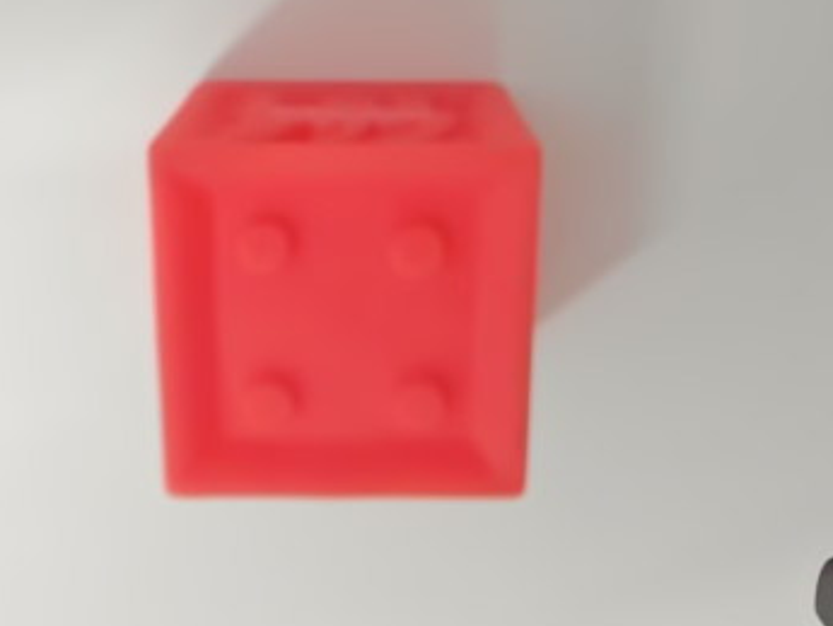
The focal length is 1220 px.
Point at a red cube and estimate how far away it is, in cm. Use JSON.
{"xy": [346, 225], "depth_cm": 16.9}
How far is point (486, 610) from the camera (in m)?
0.242
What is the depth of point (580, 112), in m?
0.213
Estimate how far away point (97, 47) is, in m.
0.210
